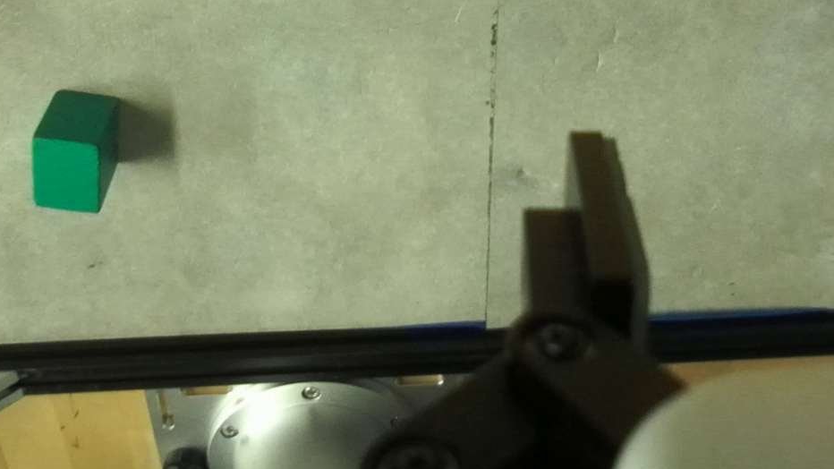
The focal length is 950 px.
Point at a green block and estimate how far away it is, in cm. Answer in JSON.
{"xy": [79, 123], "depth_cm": 41.4}
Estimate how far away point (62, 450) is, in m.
0.559
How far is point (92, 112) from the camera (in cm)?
42.4
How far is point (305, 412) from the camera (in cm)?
53.7
